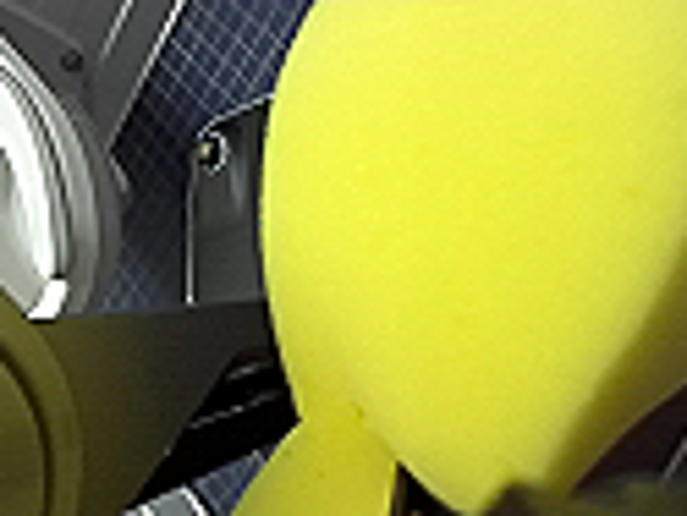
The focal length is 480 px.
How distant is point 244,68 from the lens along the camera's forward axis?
3.087 feet

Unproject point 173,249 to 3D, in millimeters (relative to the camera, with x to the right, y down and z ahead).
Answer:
(-368, -18, 1058)

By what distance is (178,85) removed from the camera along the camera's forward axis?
1.03 m

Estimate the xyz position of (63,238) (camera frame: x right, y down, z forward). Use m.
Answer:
(-0.333, -0.023, 0.587)

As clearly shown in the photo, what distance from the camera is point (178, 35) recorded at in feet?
3.37

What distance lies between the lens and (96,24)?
90.0 centimetres

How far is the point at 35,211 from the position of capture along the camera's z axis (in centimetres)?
58.8

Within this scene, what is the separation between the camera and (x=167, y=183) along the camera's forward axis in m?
1.06

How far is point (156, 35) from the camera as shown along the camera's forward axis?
0.99 meters

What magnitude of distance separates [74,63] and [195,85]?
215mm

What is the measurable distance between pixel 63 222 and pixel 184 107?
1.693 ft

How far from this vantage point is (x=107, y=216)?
620 millimetres

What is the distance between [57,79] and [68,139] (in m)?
0.40

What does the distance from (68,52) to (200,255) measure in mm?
536

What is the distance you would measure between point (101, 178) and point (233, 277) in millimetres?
209

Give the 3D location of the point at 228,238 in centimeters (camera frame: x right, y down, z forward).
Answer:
(-15.1, -2.5, 63.8)

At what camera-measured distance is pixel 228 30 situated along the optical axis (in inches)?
37.80

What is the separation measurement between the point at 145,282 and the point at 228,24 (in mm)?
581
